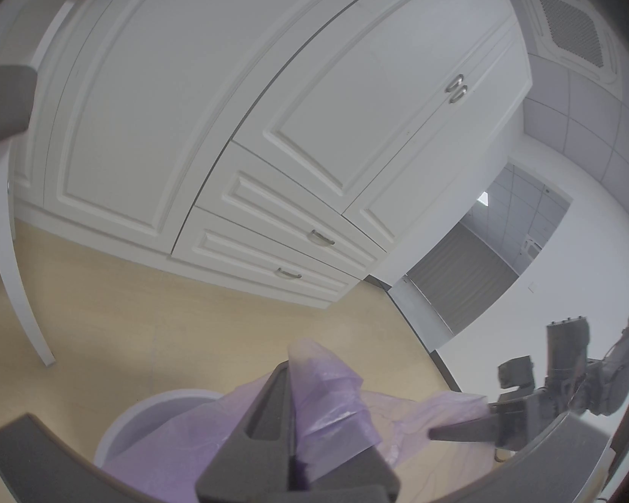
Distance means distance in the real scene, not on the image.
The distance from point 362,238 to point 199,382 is 0.704 meters.
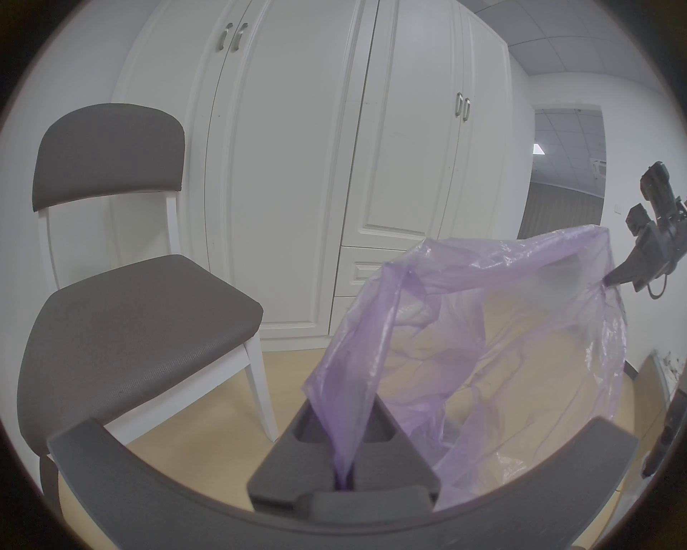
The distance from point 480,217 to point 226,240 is 1.001 meters.
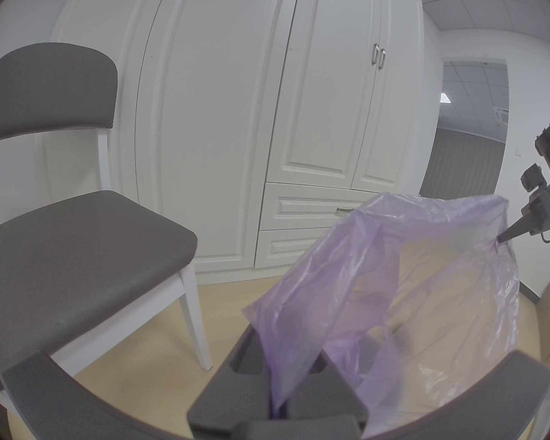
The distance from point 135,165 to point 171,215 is 0.187 meters.
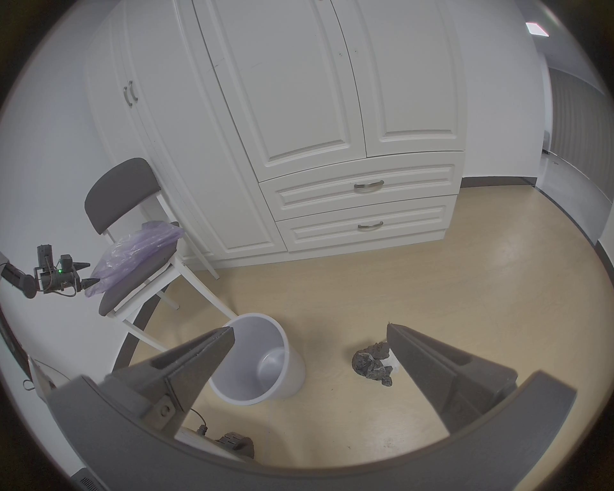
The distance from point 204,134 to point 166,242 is 0.395 meters.
